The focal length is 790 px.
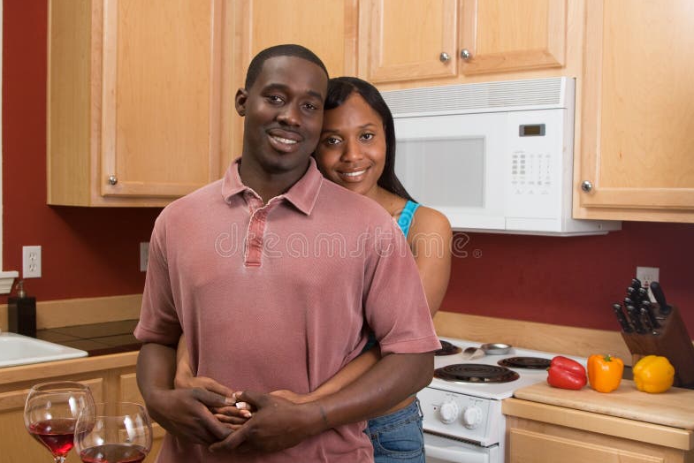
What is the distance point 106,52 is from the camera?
2768 millimetres

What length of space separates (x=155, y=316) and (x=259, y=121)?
374mm

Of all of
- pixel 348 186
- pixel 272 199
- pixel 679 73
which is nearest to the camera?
pixel 272 199

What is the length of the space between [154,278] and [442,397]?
128 cm

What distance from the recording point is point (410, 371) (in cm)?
116

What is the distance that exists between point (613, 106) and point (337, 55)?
1030mm

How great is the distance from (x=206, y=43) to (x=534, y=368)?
5.69 ft

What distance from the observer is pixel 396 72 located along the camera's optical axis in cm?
270

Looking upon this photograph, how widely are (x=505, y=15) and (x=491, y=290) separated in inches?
41.2

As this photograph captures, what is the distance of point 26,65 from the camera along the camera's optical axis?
2.91 m

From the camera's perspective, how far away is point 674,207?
218 centimetres

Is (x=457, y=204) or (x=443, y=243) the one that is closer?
(x=443, y=243)

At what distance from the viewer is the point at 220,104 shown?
3.16 meters

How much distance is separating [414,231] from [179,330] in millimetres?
509

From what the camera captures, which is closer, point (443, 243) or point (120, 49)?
point (443, 243)

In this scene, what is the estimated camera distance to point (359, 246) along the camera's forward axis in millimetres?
1140

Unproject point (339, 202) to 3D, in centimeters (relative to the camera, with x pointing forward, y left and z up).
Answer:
(120, 1, 4)

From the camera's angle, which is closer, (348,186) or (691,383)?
(348,186)

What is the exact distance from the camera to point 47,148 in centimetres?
296

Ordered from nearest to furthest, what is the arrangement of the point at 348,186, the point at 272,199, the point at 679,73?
1. the point at 272,199
2. the point at 348,186
3. the point at 679,73

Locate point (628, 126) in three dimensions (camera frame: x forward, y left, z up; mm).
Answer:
(2263, -803, 299)

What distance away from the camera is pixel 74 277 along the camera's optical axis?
3.12 m

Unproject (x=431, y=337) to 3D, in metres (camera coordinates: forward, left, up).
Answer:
(1.16, -0.12, -0.16)
